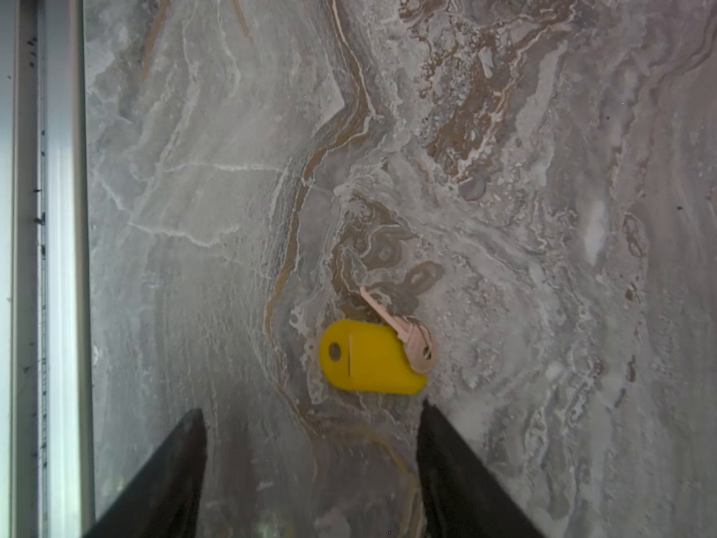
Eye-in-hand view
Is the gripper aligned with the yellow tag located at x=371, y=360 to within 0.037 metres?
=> Yes.
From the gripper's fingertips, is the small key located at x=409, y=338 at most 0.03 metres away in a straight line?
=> No.
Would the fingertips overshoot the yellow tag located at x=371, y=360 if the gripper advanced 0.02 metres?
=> No.
